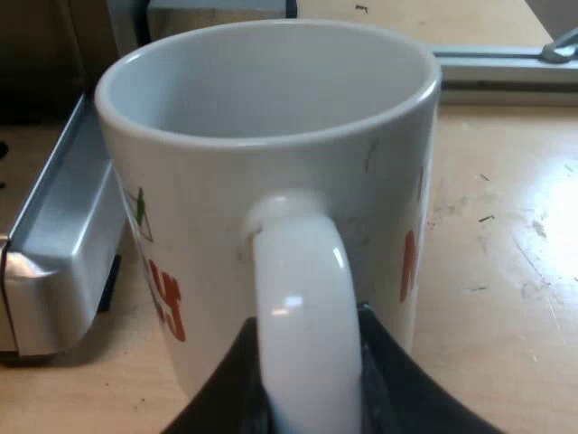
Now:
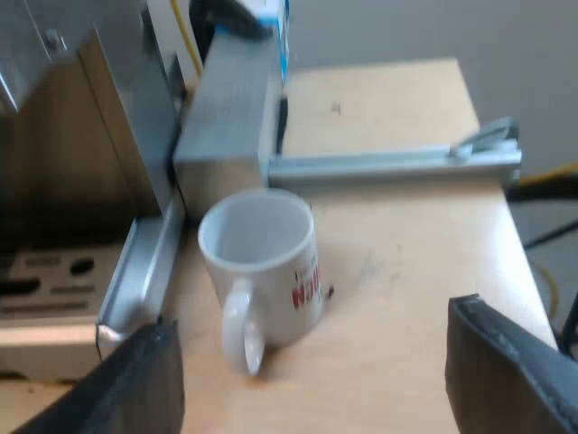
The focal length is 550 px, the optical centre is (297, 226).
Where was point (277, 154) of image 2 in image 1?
hidden
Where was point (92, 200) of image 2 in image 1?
[12, 54]
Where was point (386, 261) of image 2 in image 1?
[469, 194]
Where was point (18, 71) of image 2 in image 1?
out of view
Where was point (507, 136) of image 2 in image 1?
out of view
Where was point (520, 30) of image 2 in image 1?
out of view
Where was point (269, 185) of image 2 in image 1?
hidden
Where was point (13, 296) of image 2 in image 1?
out of view
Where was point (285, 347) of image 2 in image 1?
hidden
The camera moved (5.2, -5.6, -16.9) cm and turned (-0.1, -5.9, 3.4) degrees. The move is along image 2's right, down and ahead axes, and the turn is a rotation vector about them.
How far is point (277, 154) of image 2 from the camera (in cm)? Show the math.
Same point in image 1: hidden, so can't triangulate
Depth ~ 60.3 cm
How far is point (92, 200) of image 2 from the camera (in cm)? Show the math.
Same point in image 1: (12, 54)
Lens distortion: small
With the camera's turn undone = (12, 54) rotated by (0.1, 5.9, -3.4) degrees = (71, 76)
Shift in y = 76 - 200 = -124 px
Pixels from centre = 76 - 226 = -150 px
Depth = (focal length * move down - pixels from centre * move ahead) / shift = (550 * (-5.6) - (-150) * (-16.9)) / (-124) = (-3080 - 2535) / (-124) = -5615 / (-124) = 45.3 cm
